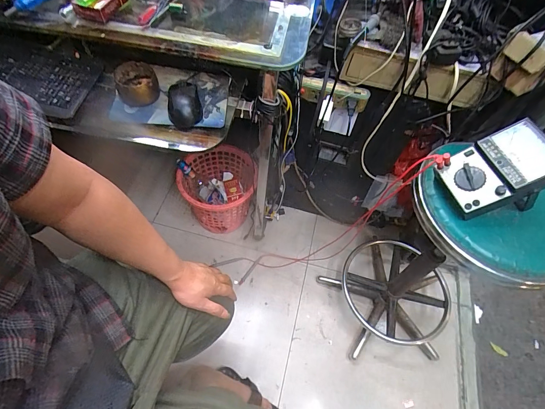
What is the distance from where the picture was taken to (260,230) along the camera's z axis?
48.52 inches

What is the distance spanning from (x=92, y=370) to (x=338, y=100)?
69.2 centimetres

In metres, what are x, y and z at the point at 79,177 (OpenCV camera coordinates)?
(-0.244, -0.035, 0.411)

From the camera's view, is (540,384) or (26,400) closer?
(26,400)

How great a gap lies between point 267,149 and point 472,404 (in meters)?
1.048

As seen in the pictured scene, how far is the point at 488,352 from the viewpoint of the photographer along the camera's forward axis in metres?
1.225

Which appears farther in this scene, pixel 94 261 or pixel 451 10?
pixel 451 10

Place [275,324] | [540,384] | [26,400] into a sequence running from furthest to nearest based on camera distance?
1. [540,384]
2. [275,324]
3. [26,400]

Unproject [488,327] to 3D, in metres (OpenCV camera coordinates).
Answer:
(0.857, 0.488, 1.295)

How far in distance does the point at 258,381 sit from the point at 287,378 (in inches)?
3.59

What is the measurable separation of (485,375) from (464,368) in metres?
0.178

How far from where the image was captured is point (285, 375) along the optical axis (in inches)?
40.43

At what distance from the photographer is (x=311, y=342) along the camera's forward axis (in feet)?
3.587

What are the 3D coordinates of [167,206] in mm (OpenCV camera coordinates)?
(-431, 6, 1333)

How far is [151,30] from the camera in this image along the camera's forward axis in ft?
1.919

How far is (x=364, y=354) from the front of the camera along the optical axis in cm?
107.4

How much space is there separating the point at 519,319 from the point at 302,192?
3.433 ft

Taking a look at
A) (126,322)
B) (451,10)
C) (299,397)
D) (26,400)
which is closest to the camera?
(26,400)

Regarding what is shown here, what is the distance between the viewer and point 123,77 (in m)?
0.671

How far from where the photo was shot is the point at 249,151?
115.7 cm

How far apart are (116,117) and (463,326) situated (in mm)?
1282

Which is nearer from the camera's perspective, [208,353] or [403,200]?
[208,353]

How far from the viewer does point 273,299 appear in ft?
3.752
